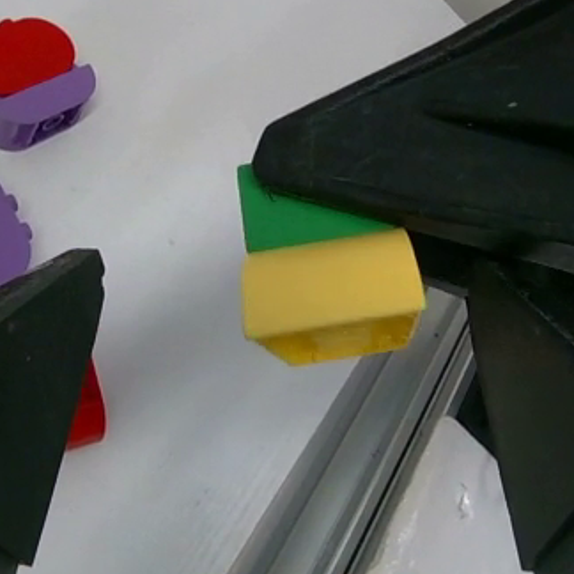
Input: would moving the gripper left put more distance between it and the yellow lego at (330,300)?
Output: Yep.
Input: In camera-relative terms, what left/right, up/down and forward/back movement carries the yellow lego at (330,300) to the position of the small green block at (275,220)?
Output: Left: 1.1 centimeters, up: 1.5 centimeters, forward: 0.8 centimeters.
